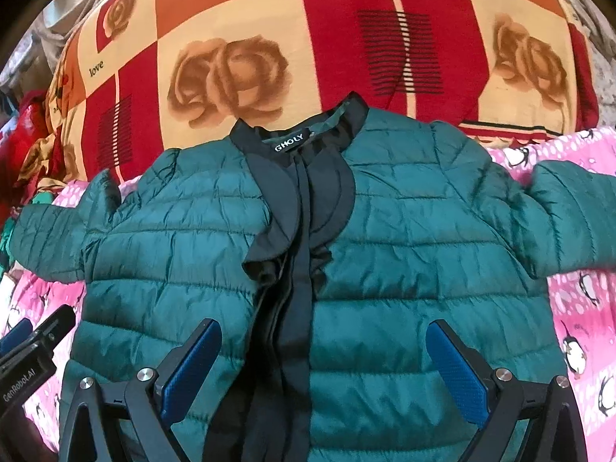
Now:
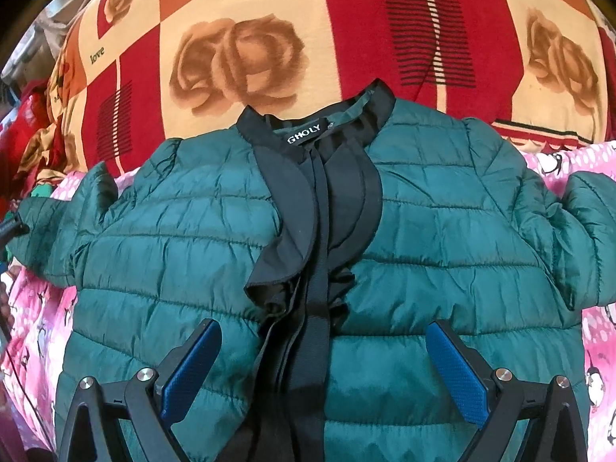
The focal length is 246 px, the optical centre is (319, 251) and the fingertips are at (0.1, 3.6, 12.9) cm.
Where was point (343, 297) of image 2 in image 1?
[322, 268]
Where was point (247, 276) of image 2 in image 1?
[244, 256]
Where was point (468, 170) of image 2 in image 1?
[433, 166]
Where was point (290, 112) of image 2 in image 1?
[276, 124]
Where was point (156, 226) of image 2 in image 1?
[163, 222]
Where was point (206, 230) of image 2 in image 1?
[208, 223]
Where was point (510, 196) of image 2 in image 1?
[471, 185]
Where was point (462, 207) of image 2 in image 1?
[426, 197]
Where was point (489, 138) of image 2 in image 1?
[453, 138]
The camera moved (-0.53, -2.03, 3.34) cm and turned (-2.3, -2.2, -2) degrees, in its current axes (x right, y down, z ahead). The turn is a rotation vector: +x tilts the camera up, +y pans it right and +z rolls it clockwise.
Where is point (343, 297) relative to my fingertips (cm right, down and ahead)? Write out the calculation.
In image 1: (322, 268)
Lens distortion: small
Corrected for the turn = (322, 268) rotated by (2.3, 2.2, 2) degrees = (331, 258)
Shift in y = 258 − 297 = -39 px
Pixels from centre = 258 − 251 = 7 px
Depth = (focal length × move down − pixels from centre × move ahead) / shift = (246 × (-2.03) − 7 × 3.34) / (-39) = (-499.38 − 23.38) / (-39) = -522.76 / (-39) = 13.4 cm
Right of the camera = (x − centre x) × depth / focal length = (343 − 319) × 13.4 / 246 = 1.3 cm
Down from the camera = (y − centre y) × depth / focal length = (297 − 251) × 13.4 / 246 = 2.5 cm
Offset = (right, down, depth) − fingertips = (1.3, 2.5, 13.4) − (0.1, 3.6, 12.9) = (1.2, -1.1, 0.5) cm
Between the fingers? maybe
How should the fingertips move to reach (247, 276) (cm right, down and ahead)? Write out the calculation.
In image 1: (244, 256)
Lens distortion: small
Corrected for the turn = (244, 256) rotated by (2.3, 2.2, 2) degrees = (254, 244)
Shift in y = 244 − 276 = -32 px
Pixels from centre = 244 − 251 = -7 px
Depth = (focal length × move down − pixels from centre × move ahead) / shift = (246 × (-2.03) − (-7) × 3.34) / (-32) = (-499.38 − (-23.38)) / (-32) = -476 / (-32) = 14.9 cm
Right of the camera = (x − centre x) × depth / focal length = (247 − 319) × 14.9 / 246 = -4.4 cm
Down from the camera = (y − centre y) × depth / focal length = (276 − 251) × 14.9 / 246 = 1.5 cm
Offset = (right, down, depth) − fingertips = (-4.4, 1.5, 14.9) − (0.1, 3.6, 12.9) = (-4.5, -2.1, 2.0) cm
Between the fingers? no
